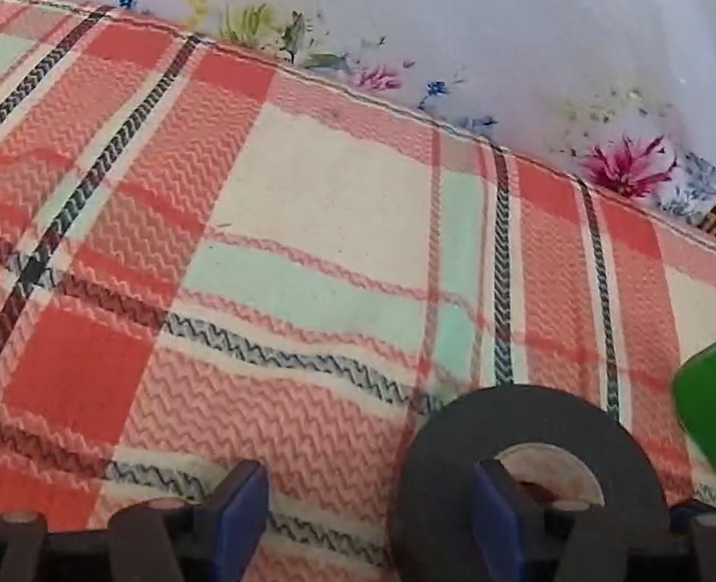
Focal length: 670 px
From this vantage point, how far off is point column 661, row 106? A rough figure will do. Use a full sentence.
Answer: In this image, the depth of point column 661, row 106 is roughly 33 centimetres.
Please estimate how far point column 385, row 426 lies from point column 661, row 106. A rough figure will do. Reply in plain English.
Answer: Straight-line distance, point column 385, row 426 to point column 661, row 106: 25 centimetres.
If I'm looking through this camera, how far away is point column 417, row 123? A rough figure will do. Use a full sentence.
Answer: Seen from the camera, point column 417, row 123 lies at a depth of 33 centimetres.
Find the distance between point column 385, row 426 and the camera. A rough figure will do. Use a full sentence.
Answer: Seen from the camera, point column 385, row 426 lies at a depth of 21 centimetres.
How far is point column 219, row 14 away from point column 417, row 123? A rough figure will do. Use a full sentence.
Answer: Point column 219, row 14 and point column 417, row 123 sit about 11 centimetres from each other.
